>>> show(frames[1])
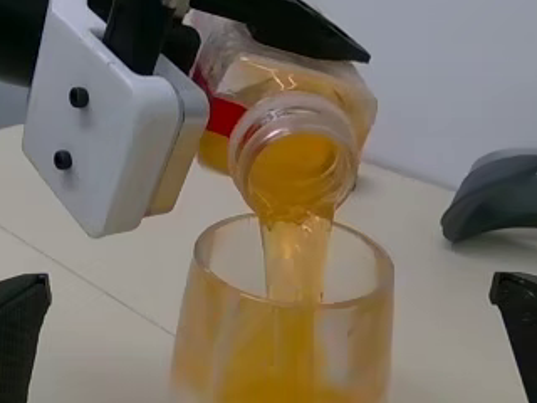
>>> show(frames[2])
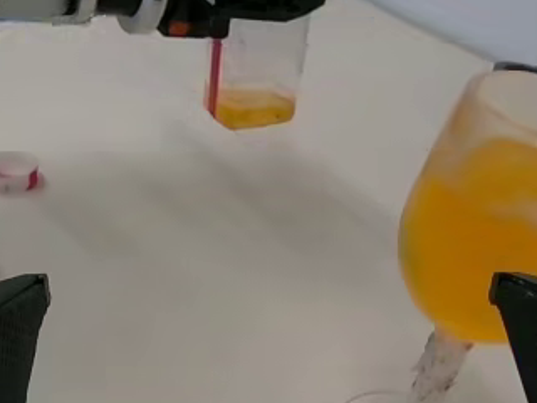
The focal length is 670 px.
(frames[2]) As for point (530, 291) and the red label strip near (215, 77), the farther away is the red label strip near (215, 77).
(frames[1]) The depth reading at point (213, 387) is 19.7 centimetres.
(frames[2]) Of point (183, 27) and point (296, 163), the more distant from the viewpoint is point (296, 163).
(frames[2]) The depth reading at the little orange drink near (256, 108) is 43.9 centimetres.
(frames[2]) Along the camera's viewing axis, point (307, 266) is 41.5 centimetres out.
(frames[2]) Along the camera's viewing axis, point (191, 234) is 42.1 centimetres out.
